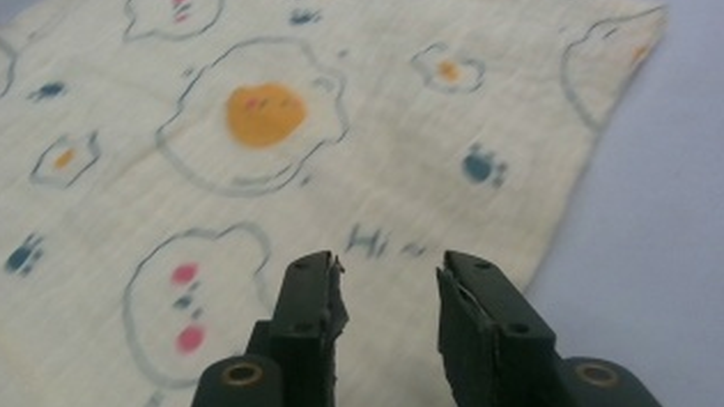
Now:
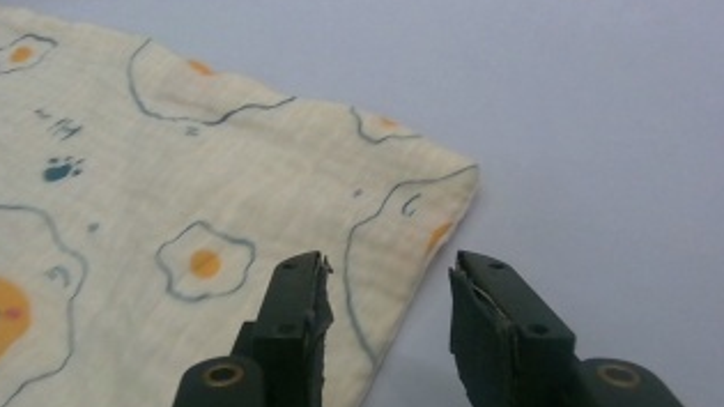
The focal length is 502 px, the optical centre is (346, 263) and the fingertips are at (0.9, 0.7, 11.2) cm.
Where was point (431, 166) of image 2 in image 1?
[625, 8]
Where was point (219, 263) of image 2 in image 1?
[458, 72]
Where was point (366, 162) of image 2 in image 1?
[565, 9]
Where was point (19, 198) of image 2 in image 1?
[274, 37]
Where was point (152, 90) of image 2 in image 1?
out of view
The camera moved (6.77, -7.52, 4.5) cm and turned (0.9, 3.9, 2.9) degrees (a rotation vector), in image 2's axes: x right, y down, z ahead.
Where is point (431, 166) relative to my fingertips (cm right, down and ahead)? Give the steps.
Match in image 1: (625, 8)
Lens distortion: small
With the camera's turn undone = (625, 8) rotated by (-0.9, -3.9, -2.9) degrees = (568, 14)
Disparity in y = 14 - 166 = -152 px
Pixels from centre = 14 - 263 = -249 px
Depth = (focal length · move down - pixels from centre · move ahead) / disparity = (502 · (-7.52) - (-249) · 4.5) / (-152) = (-3775.04 - (-1120.5)) / (-152) = -2654.54 / (-152) = 17.5 cm
Right of the camera = (x - centre x) · depth / focal length = (431 - 346) · 17.5 / 502 = 3.0 cm
Down from the camera = (y - centre y) · depth / focal length = (166 - 263) · 17.5 / 502 = -3.4 cm
From the fingertips = (right, down, depth) - fingertips = (3.0, -3.4, 17.5) - (0.9, 0.7, 11.2) = (2.1, -4.1, 6.3) cm
Between the fingers? no
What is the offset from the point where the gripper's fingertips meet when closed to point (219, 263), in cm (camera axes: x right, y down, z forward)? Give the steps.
Match in image 1: (458, 72)
Lens distortion: small
With the camera's turn undone = (458, 72) rotated by (-0.9, -3.9, -2.9) degrees = (413, 79)
Disparity in x = 413 - 219 = 194 px
Pixels from centre = 413 - 346 = 67 px
Depth = (focal length · move right - pixels from centre · move ahead) / disparity = (502 · 6.77 - 67 · 4.5) / 194 = (3398.54 - 301.5) / 194 = 3097.04 / 194 = 16.0 cm
Right of the camera = (x - centre x) · depth / focal length = (219 - 346) · 16.0 / 502 = -4.0 cm
Down from the camera = (y - centre y) · depth / focal length = (263 - 263) · 16.0 / 502 = 0.0 cm
From the fingertips = (right, down, depth) - fingertips = (-4.0, 0.0, 16.0) - (0.9, 0.7, 11.2) = (-4.9, -0.7, 4.8) cm
Between the fingers? no
